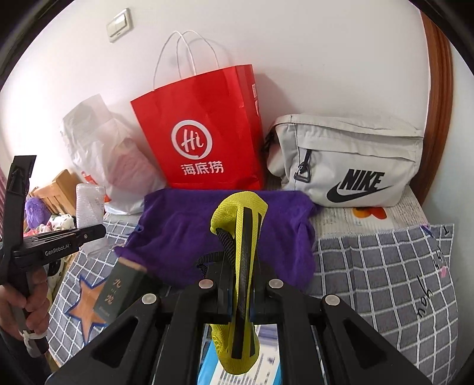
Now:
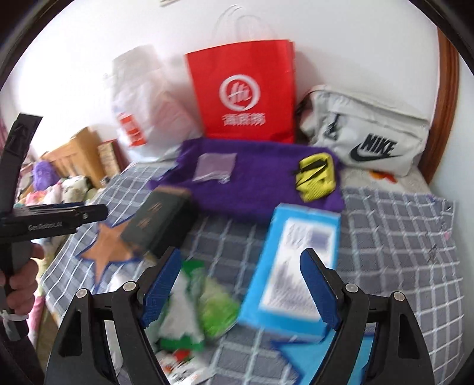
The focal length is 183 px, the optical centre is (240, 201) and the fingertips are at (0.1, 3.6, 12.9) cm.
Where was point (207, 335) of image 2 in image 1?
out of view
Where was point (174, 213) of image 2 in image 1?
[135, 289]
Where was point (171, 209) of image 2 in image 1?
[130, 286]
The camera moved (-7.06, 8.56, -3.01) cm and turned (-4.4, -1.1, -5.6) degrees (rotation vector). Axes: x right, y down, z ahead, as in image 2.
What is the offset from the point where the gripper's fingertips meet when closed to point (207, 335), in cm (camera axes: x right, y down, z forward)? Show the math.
Same point in image 1: out of view, so can't triangulate
Depth by eye ≈ 16.8 cm
Right of the camera ≈ -3.9 cm
Down from the camera ≈ 15.7 cm
From the fingertips = (right, down, depth) - fingertips = (-3.9, 15.7, 16.8) - (0.1, 3.6, 12.9) = (-4.0, 12.1, 3.9) cm
Is that point where the fingertips would close? no
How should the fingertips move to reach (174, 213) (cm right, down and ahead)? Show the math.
Same point in image 1: (135, 289)
Lens distortion: too large to triangulate
Depth by eye ≈ 26.0 cm
Right of the camera ≈ -9.9 cm
Down from the camera ≈ 1.9 cm
From the fingertips = (right, down, depth) - fingertips = (-9.9, 1.9, 26.0) - (0.1, 3.6, 12.9) = (-10.0, -1.7, 13.1) cm
Is that point where the fingertips would close? no
